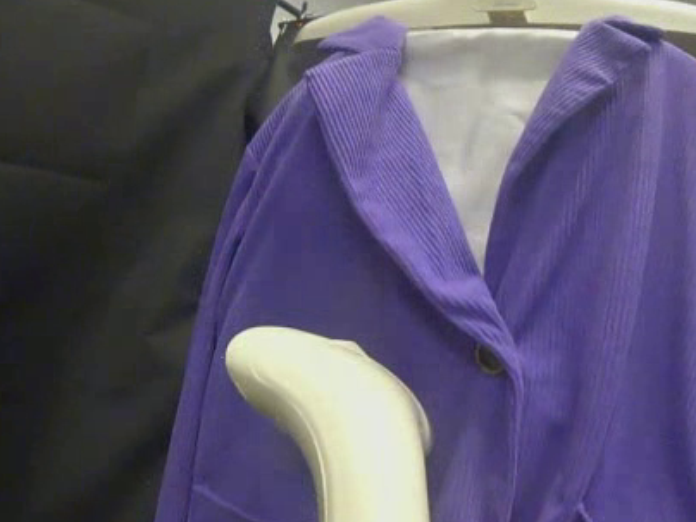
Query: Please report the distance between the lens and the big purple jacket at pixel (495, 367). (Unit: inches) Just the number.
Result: 10.3
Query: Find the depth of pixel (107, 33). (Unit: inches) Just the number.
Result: 34.6
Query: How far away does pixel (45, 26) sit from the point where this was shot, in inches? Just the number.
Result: 30.4
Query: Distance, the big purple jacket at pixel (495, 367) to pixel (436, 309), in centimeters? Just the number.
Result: 4.5
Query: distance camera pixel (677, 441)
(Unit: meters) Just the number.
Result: 0.231
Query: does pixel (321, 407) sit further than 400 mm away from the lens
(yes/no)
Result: no
